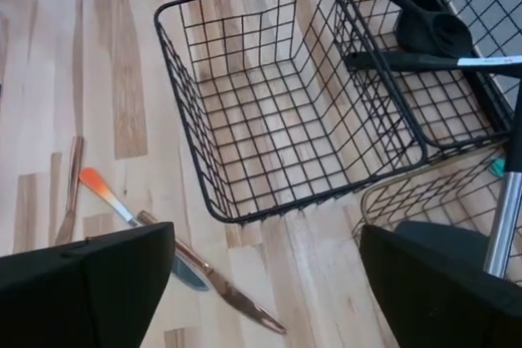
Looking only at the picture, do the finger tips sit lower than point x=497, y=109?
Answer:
yes
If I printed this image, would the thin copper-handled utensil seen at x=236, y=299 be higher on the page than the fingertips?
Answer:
no
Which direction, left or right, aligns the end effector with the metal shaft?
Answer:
right
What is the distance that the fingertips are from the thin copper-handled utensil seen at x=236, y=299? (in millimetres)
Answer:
299
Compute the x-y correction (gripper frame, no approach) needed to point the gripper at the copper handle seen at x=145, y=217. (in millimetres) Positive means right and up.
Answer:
[-131, -133]
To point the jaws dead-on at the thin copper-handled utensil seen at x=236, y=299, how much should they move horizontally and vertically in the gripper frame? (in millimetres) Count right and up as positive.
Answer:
[-14, -208]
